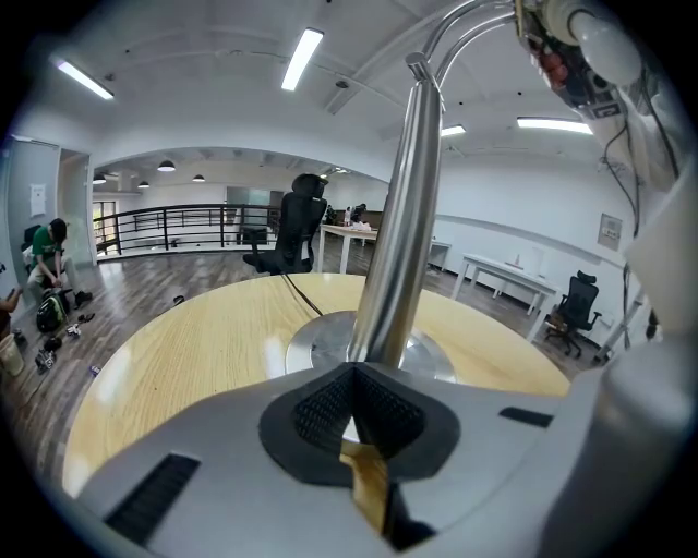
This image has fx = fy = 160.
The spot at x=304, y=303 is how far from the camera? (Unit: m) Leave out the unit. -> 0.27
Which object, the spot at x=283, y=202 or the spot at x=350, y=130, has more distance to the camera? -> spot at x=350, y=130
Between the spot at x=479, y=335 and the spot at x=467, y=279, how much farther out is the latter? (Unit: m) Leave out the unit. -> 3.25
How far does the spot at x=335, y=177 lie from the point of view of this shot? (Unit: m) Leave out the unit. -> 5.83
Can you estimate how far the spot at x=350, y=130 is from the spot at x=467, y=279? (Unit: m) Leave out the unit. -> 4.57
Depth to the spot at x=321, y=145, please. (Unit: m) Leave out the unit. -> 3.03
